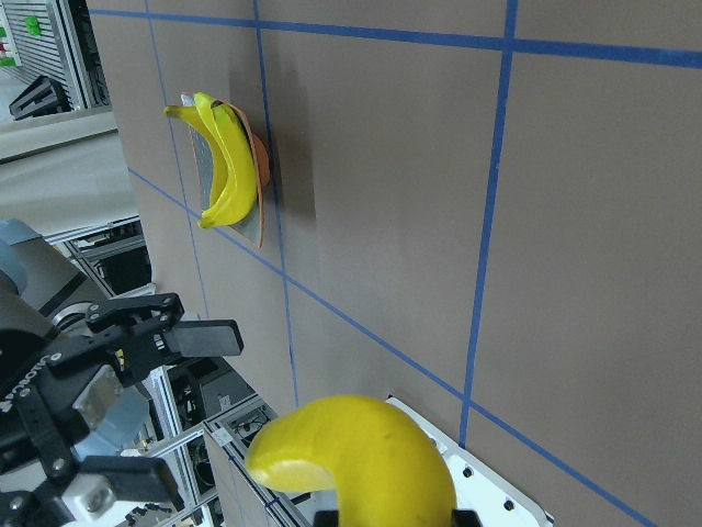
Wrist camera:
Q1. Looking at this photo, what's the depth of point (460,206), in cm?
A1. 51.7 centimeters.

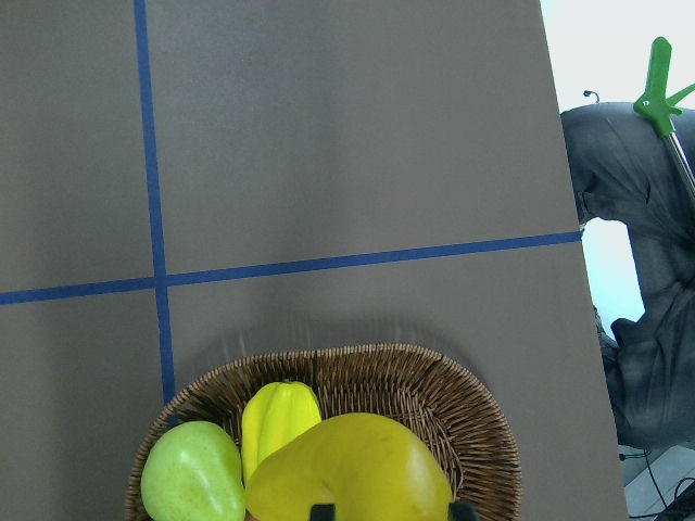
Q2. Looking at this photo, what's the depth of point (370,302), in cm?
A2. 46.4 centimeters.

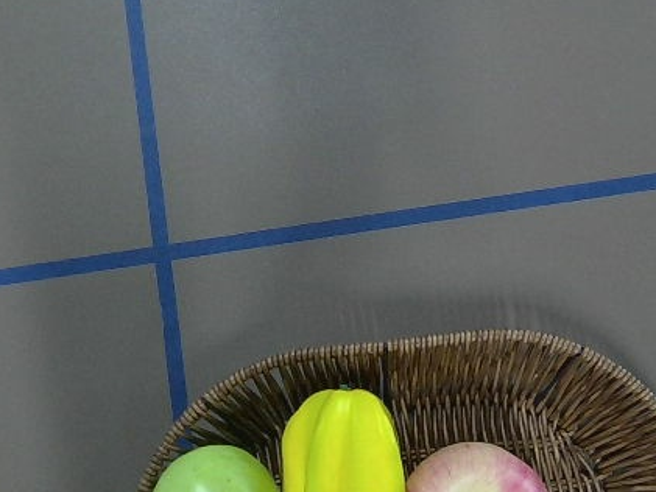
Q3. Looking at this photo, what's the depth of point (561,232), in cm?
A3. 44.1 centimeters.

